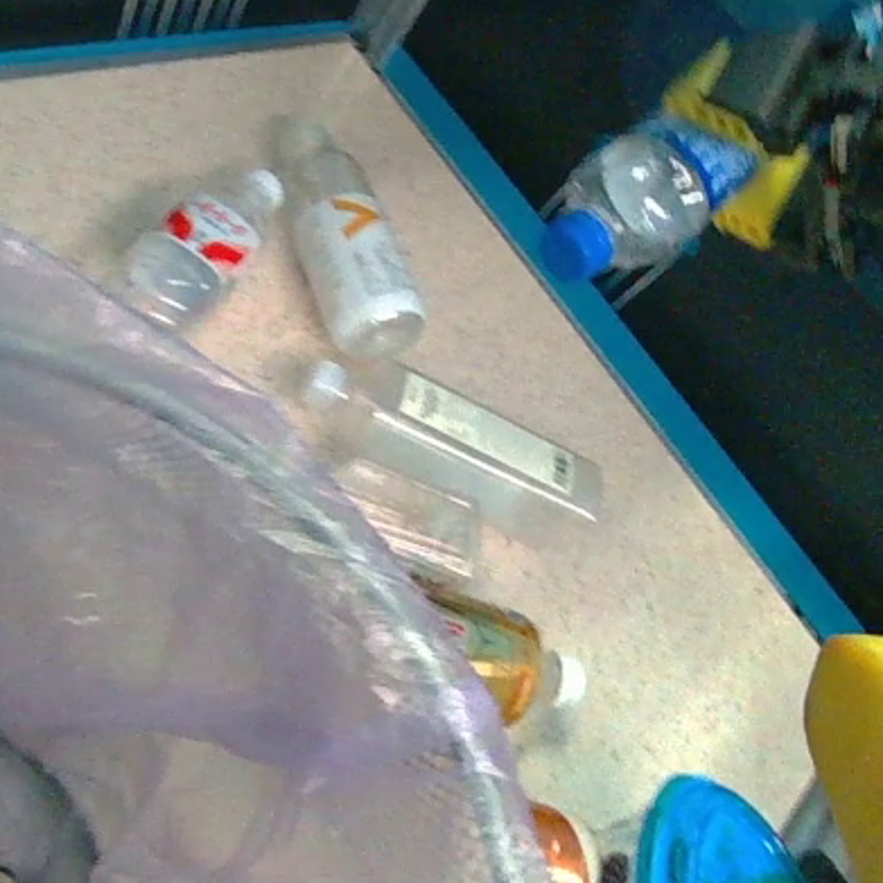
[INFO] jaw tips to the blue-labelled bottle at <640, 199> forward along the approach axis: 32.9 centimeters
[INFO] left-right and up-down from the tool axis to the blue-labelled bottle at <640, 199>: 12.4 centimeters to the right, then 4.6 centimeters down
